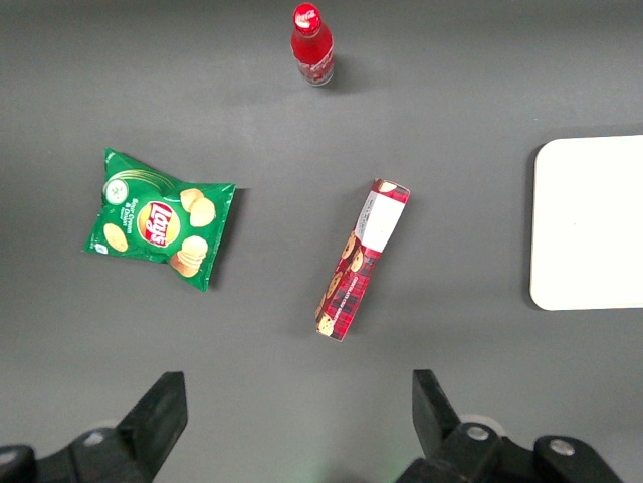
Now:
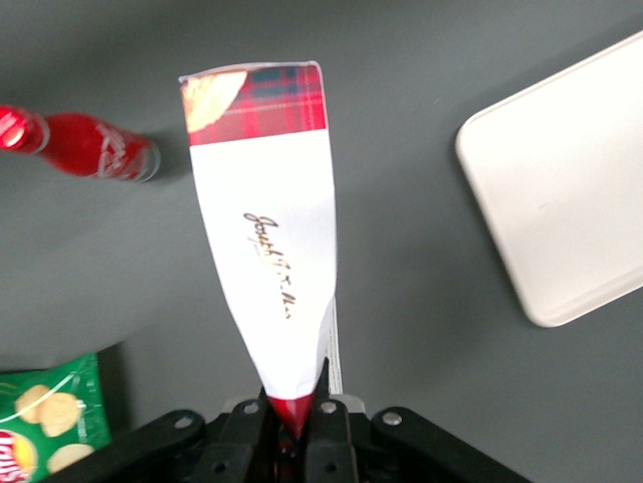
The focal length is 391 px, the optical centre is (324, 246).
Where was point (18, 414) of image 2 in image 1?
[181, 200]
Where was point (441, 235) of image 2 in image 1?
[495, 213]
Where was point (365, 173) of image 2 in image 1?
[464, 147]
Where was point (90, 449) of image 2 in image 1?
[212, 244]
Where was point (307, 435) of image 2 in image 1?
on the gripper
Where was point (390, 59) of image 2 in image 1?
[518, 76]
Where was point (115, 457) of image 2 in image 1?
on the gripper
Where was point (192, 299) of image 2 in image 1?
[308, 181]
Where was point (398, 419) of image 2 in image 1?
on the gripper
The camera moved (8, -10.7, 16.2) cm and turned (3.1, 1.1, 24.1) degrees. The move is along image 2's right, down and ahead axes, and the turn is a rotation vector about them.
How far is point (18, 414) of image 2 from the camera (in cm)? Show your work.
Match in image 1: (181, 200)
Lens distortion: small
With the camera's turn undone = (181, 200) rotated by (-3.1, -1.1, -24.1) degrees = (171, 285)
Shift in x = 171 − 18 = 153 px
Pixels from centre = 171 − 324 = -153 px
Depth = (focal length × move right − pixels from centre × move ahead) ÷ shift = (391 × 8 − (-153) × 16.2) ÷ 153 = (3128 − (-2478.6)) ÷ 153 = 5606.6 ÷ 153 = 36.6 cm
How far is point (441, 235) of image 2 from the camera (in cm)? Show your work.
Match in image 1: (495, 213)
Lens distortion: small
With the camera's turn undone = (495, 213) rotated by (-3.1, -1.1, -24.1) degrees = (462, 169)
Shift in y = 169 − 235 = -66 px
Pixels from centre = 169 − 246 = -77 px
Depth = (focal length × move down − pixels from centre × move ahead) ÷ shift = (391 × (-10.7) − (-77) × 16.2) ÷ (-66) = (-4183.7 − (-1247.4)) ÷ (-66) = -2936.3 ÷ (-66) = 44.5 cm
